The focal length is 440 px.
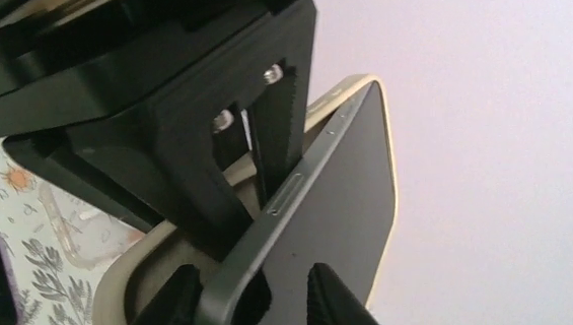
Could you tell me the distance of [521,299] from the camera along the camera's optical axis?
1.646 ft

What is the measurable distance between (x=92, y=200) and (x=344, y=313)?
69 millimetres

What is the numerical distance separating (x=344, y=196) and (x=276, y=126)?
0.143 ft

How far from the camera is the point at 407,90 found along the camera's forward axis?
19.79 inches

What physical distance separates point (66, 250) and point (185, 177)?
11.03 inches

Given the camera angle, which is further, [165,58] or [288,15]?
[288,15]

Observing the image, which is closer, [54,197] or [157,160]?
[157,160]

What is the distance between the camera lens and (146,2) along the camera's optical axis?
7.0 centimetres

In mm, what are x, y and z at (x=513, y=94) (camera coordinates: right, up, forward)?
(228, 69, 454)

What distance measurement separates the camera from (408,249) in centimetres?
54.9

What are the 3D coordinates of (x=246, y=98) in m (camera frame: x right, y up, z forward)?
(-0.008, 0.014, 0.090)

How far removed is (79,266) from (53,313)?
3.7 centimetres

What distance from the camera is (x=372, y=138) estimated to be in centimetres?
18.3

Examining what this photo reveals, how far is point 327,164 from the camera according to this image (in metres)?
0.129

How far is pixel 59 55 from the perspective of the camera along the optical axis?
0.250 feet

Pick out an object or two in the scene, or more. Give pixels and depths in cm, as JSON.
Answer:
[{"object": "phone", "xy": [328, 205], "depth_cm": 13.2}]

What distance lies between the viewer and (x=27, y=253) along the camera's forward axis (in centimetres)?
29.0

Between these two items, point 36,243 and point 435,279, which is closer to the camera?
point 36,243
